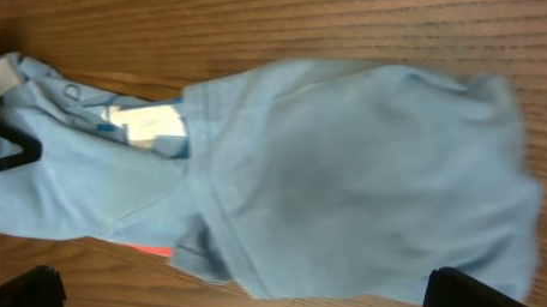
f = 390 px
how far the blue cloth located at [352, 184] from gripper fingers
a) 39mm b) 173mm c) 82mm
b)
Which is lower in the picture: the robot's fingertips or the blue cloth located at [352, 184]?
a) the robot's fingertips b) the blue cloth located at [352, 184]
a)
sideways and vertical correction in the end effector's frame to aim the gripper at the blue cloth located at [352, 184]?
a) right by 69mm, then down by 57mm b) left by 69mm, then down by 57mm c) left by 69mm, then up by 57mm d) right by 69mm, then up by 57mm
a)
